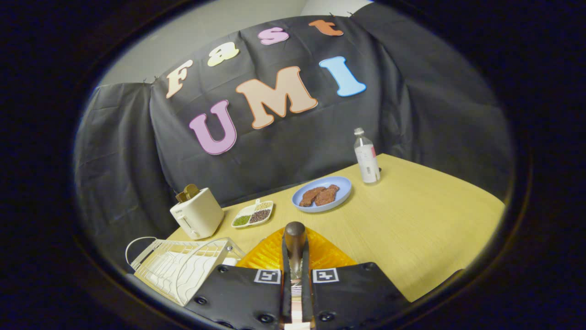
Query: I want the depth gap: how far behind the wooden table at (412, 229) is the cream toaster at (197, 213)? Roughly is fine. Answer in a sentence.
Result: The camera's distance to the cream toaster at (197, 213) is greater than its distance to the wooden table at (412, 229) by 0.21 m.
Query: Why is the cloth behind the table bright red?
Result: The cloth behind the table is black, not red.
Query: Between the wooden table at (412, 229) and the point at (268, 256), what's the distance? Roughly is fine. Answer in a sentence.
Result: A straight line from the wooden table at (412, 229) to the point at (268, 256) would be 0.27 m long.
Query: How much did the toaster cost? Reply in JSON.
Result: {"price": null, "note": "can't tell from the photo"}
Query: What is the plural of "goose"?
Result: Geese
Query: The point at (268, 256) and the plastic bottle at (366, 158): which of them is farther from the lens? Answer in a sentence.
Result: Comparing the plastic bottle at (366, 158) and the point at (268, 256), the more distant object is the plastic bottle.
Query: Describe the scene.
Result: A light wooden table holds a toaster, a small divided dish, a plate of brown food, a bottle and a white rack. Behind it hangs a dark cloth with colourful letters on it. Part of a gripper is visible at the bottom.
